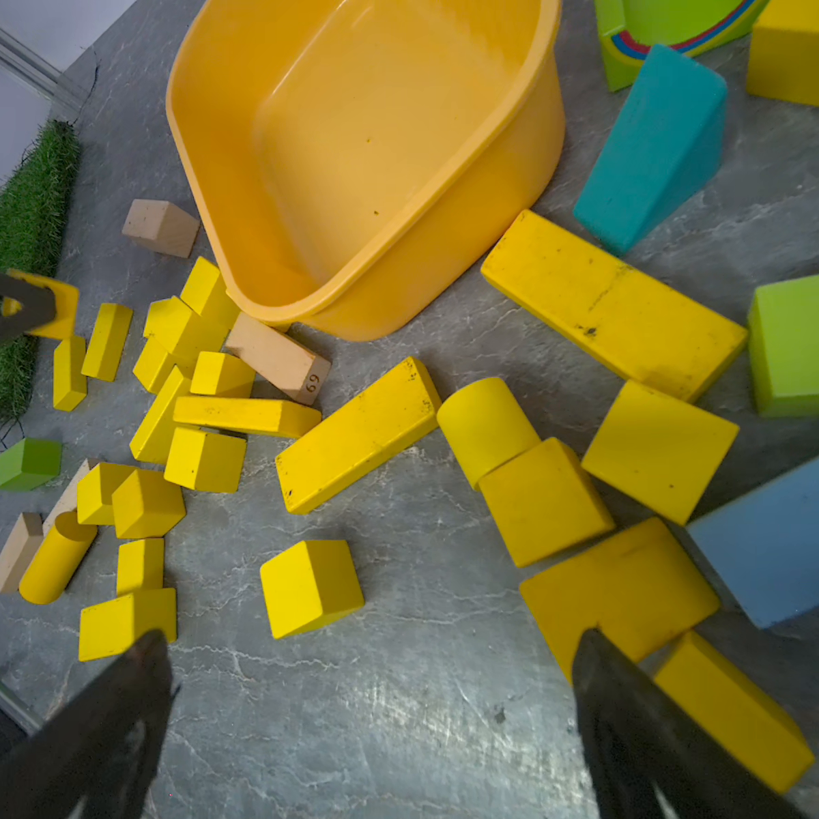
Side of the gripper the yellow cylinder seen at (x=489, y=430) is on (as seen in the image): right
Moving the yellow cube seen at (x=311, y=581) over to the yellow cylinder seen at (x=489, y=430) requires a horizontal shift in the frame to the right.
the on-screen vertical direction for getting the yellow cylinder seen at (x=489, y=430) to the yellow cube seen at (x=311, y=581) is down
